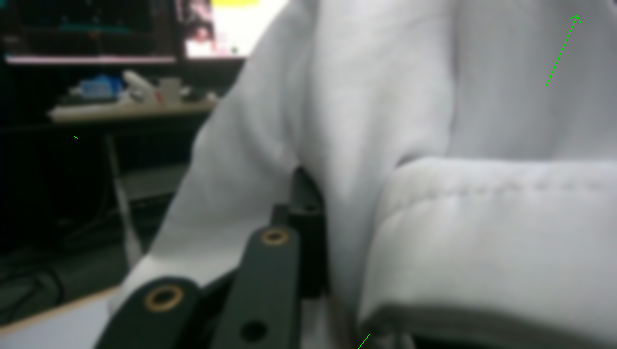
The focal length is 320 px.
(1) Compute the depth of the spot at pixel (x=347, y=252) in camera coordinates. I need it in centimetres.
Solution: 8.6
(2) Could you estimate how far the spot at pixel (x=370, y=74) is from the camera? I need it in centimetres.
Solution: 9.9
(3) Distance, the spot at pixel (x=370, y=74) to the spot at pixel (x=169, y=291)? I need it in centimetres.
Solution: 8.0
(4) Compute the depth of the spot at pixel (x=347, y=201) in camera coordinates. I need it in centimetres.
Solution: 8.7
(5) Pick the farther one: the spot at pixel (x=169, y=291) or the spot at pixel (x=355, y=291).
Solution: spot at pixel (x=355, y=291)
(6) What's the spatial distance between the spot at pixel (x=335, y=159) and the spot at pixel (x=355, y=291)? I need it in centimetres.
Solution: 3.7
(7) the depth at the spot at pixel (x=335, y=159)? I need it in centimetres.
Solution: 9.0
